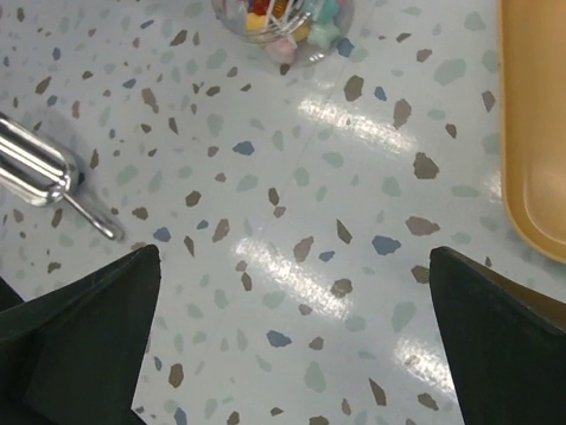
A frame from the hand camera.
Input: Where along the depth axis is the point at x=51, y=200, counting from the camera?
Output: The z-distance from the camera to the point at x=51, y=200 is 43.2 centimeters.
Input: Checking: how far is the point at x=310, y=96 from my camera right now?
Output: From the viewpoint of this photo, the point at x=310, y=96 is 34.5 centimeters away.
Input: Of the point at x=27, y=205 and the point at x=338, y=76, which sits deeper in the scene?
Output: Measured from the camera, the farther of the point at x=27, y=205 and the point at x=338, y=76 is the point at x=27, y=205.
